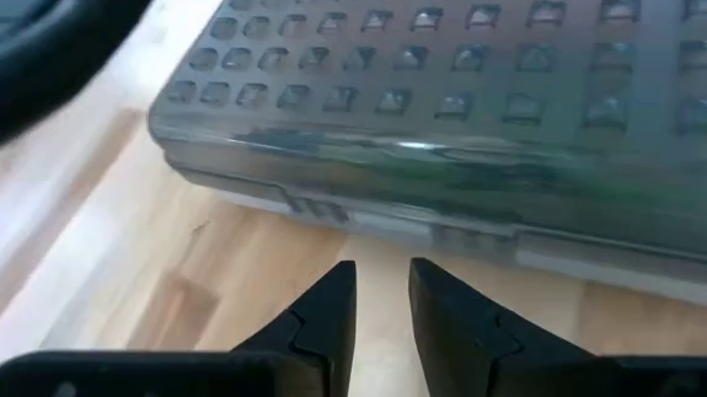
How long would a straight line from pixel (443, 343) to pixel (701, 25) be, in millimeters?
My estimate is 115 millimeters.
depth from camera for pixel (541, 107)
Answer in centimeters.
The camera is 11.2 centimeters from pixel (541, 107).
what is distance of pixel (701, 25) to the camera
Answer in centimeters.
Estimated at 11.2 centimeters.
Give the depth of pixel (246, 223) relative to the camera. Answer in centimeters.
Approximately 19.0 centimeters.
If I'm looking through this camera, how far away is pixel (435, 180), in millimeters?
I'd estimate 117 millimeters.
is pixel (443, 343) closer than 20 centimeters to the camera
Yes
